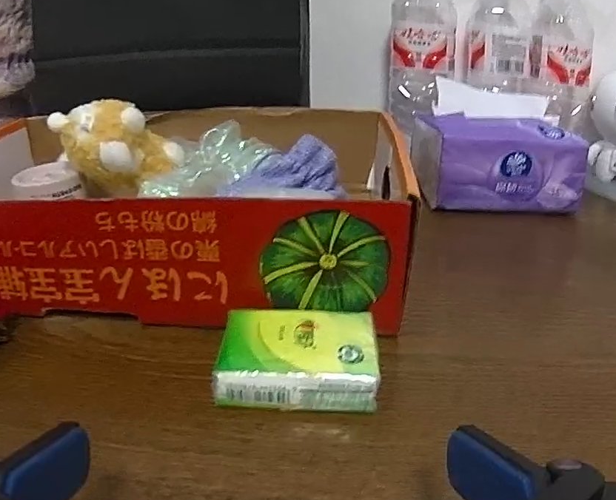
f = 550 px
<question>depth of the spot at (267,454)
I need it in millimetres.</question>
<answer>195</answer>
<question>Say how far the spot at (108,213) is from the spot at (535,166). I need it in millimetres.</question>
<answer>335</answer>
<question>Looking at this photo, is the spot at (224,204) or the spot at (535,166) farther from where the picture was taken?</question>
<answer>spot at (535,166)</answer>
<question>Estimate how far from the lens the spot at (429,487) is. I need it in millimetres.</question>
<answer>180</answer>
<question>What is the depth value of the spot at (108,213), in millimetres?</question>
<answer>244</answer>
<question>the camera and the spot at (450,1) less than 1000 mm apart? True or false?</question>
<answer>True</answer>
